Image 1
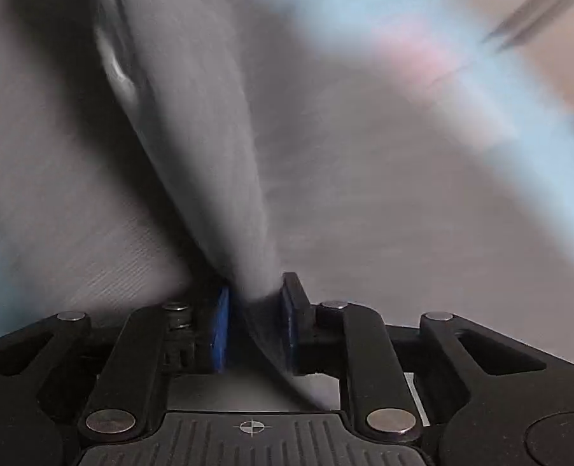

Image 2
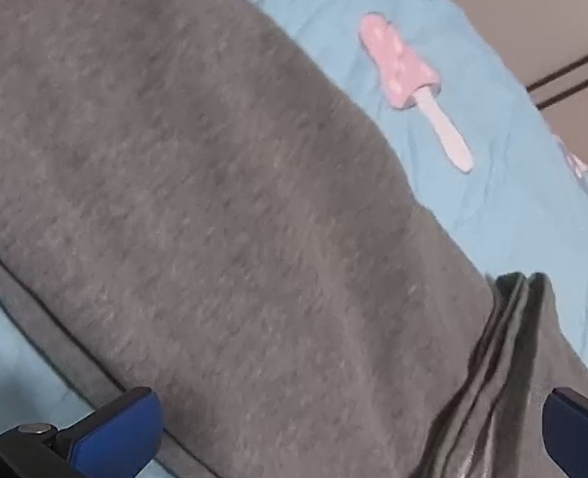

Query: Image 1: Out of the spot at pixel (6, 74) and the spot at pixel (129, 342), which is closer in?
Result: the spot at pixel (129, 342)
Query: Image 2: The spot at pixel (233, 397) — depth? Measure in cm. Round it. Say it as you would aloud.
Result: twenty-five centimetres
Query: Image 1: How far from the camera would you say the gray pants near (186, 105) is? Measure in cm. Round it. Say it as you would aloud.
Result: fourteen centimetres
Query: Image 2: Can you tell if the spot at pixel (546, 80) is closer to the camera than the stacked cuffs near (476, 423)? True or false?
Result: false
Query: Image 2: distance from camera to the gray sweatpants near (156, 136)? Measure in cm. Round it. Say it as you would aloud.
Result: twenty-seven centimetres
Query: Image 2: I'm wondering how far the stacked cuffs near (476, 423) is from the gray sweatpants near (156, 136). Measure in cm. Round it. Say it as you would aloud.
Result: twenty-five centimetres
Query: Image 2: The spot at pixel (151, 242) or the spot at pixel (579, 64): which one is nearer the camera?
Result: the spot at pixel (151, 242)
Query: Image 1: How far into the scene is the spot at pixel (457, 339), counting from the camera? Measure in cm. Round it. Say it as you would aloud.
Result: nine centimetres
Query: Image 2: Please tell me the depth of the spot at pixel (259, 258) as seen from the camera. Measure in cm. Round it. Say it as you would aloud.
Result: twenty-nine centimetres
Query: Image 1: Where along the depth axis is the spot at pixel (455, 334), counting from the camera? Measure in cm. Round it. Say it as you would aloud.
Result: nine centimetres
